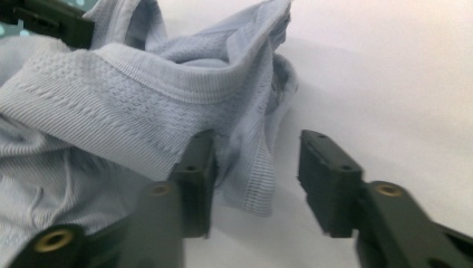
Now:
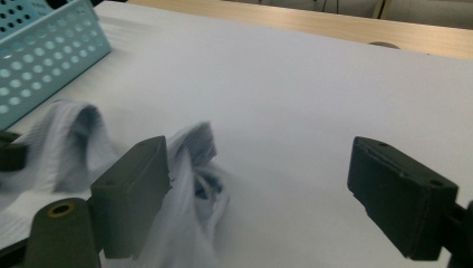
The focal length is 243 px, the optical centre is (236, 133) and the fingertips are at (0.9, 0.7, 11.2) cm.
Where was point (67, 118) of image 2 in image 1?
[130, 2]
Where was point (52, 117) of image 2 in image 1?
[116, 0]
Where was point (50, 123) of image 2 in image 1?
[115, 4]
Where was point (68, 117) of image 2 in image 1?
[131, 2]
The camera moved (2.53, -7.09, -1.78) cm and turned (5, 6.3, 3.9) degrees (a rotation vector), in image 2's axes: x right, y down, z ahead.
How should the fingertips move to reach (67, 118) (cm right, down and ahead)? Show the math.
In image 1: (130, 2)
Lens distortion: small
Without the rotation = (130, 2) rotated by (-5, -6.3, -3.9) degrees = (93, 30)
Shift in y = 30 − 118 = -88 px
Pixels from centre = 30 − 133 = -103 px
Depth = (focal length × move down − pixels from centre × move ahead) ÷ shift = (243 × (-7.09) − (-103) × (-1.78)) ÷ (-88) = (-1722.87 − 183.34) ÷ (-88) = -1906.21 ÷ (-88) = 21.7 cm
Right of the camera = (x − centre x) × depth ÷ focal length = (67 − 236) × 21.7 ÷ 243 = -15.1 cm
Down from the camera = (y − centre y) × depth ÷ focal length = (118 − 133) × 21.7 ÷ 243 = -1.3 cm
Offset = (right, down, depth) − fingertips = (-15.1, -1.3, 21.7) − (0.9, 0.7, 11.2) = (-16.0, -2.0, 10.5) cm
Is that point where the fingertips would close? no
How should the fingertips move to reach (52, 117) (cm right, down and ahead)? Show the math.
In image 1: (116, 0)
Lens distortion: small
Without the rotation = (116, 0) rotated by (-5, -6.3, -3.9) degrees = (78, 28)
Shift in y = 28 − 117 = -89 px
Pixels from centre = 28 − 133 = -105 px
Depth = (focal length × move down − pixels from centre × move ahead) ÷ shift = (243 × (-7.09) − (-105) × (-1.78)) ÷ (-89) = (-1722.87 − 186.9) ÷ (-89) = -1909.77 ÷ (-89) = 21.5 cm
Right of the camera = (x − centre x) × depth ÷ focal length = (52 − 236) × 21.5 ÷ 243 = -16.3 cm
Down from the camera = (y − centre y) × depth ÷ focal length = (117 − 133) × 21.5 ÷ 243 = -1.4 cm
Offset = (right, down, depth) − fingertips = (-16.3, -1.4, 21.5) − (0.9, 0.7, 11.2) = (-17.2, -2.1, 10.3) cm
Is that point where the fingertips would close? no
